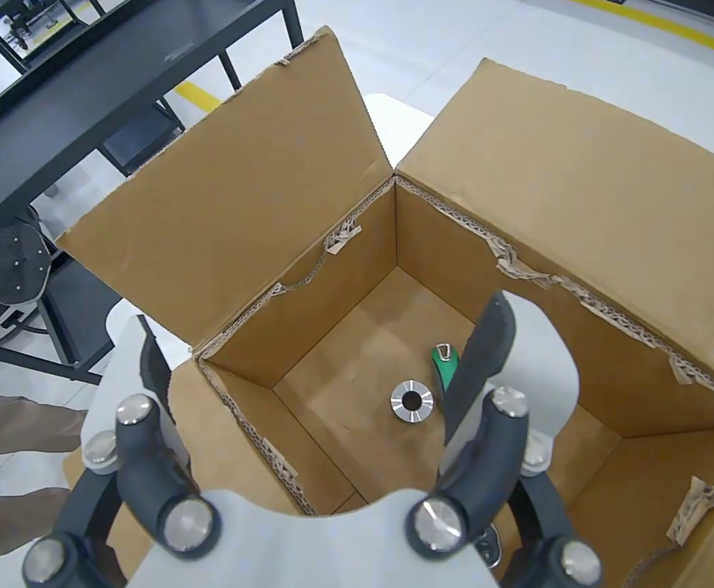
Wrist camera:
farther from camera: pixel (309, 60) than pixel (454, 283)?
No
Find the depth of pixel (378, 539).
Close to 5.9 cm.
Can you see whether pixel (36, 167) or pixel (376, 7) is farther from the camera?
I think pixel (376, 7).
